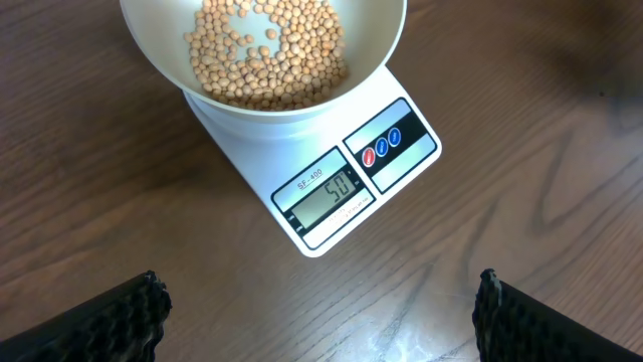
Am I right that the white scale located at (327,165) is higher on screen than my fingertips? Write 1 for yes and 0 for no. 1.
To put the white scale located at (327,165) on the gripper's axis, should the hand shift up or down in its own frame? Down.
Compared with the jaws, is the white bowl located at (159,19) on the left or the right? Left.
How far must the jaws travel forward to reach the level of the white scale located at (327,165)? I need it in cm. Approximately 16.9 centimetres.
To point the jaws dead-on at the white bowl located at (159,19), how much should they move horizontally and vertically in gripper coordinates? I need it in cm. Left 10.5 centimetres, up 7.4 centimetres.
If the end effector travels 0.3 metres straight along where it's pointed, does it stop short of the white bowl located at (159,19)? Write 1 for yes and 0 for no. 0
